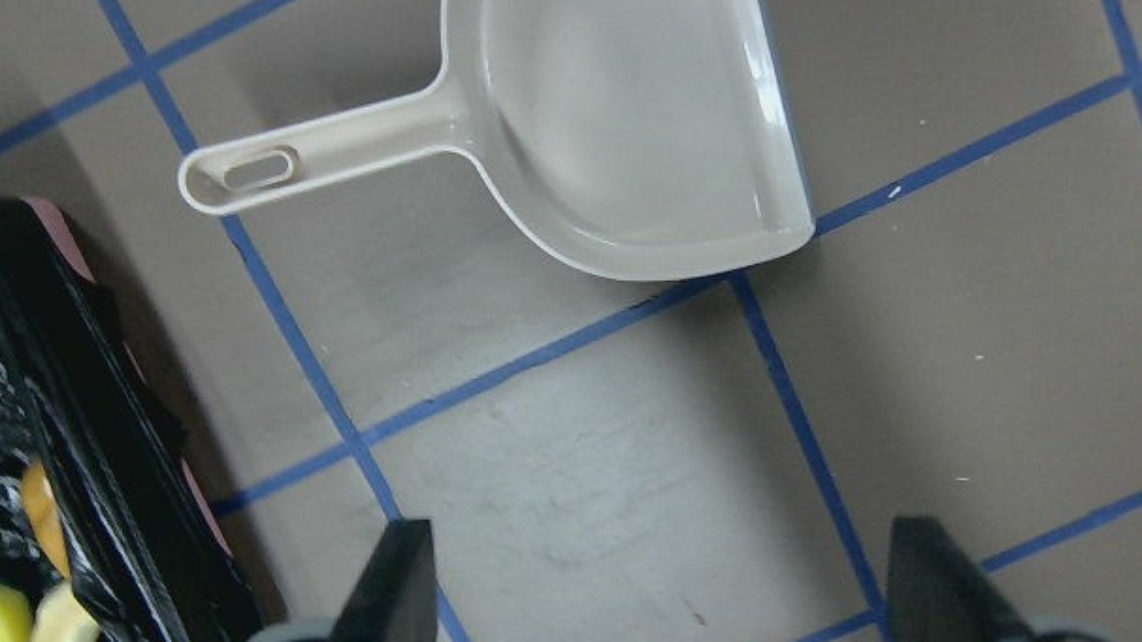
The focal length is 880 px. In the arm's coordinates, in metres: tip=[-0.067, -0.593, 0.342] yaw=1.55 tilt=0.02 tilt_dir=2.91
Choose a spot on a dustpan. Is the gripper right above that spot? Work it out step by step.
Dustpan: pixel (609, 91)
Spot straight below the gripper: (633, 283)
Error right in the image ~ -0.012 m
Error up in the image ~ 0.103 m
Image right, in the arm's axes = (cos(yaw), sin(yaw)) = (cos(1.55), sin(1.55)) = (0.021, 1.000)
Image up, in the arm's axes = (-sin(yaw), cos(yaw)) = (-1.000, 0.021)
Move = error right * image right + error up * image up = -0.012 * (0.021, 1.000) + 0.103 * (-1.000, 0.021) = (-0.103, -0.010) m
Target = tip + move = (-0.067, -0.593) + (-0.103, -0.010) = (-0.170, -0.603) m
Distance to move = sqrt((-0.103)**2 + (-0.010)**2) = 0.103 m
Lined up (within 0.02 m)? 0.103 >= 0.02, so no
